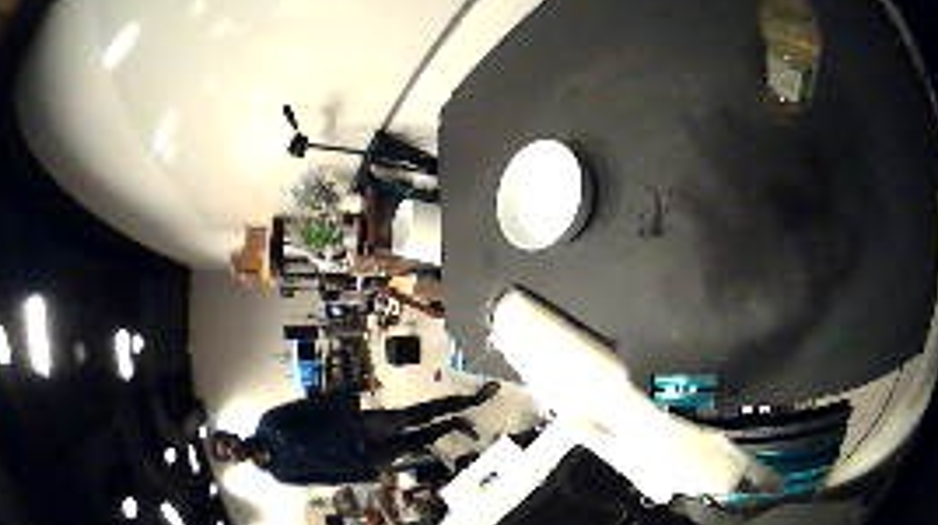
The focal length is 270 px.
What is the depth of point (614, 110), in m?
0.400
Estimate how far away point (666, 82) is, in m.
0.321
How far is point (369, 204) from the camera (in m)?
1.461
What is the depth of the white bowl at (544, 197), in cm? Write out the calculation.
Physical span ≈ 18.8 cm
Opposite edges: (544, 141), (544, 246)
Apparent span = 246 - 141 = 105 px
Distance = focal length · physical span / apparent span = 270 · 18.8 / 105 = 48.3 cm
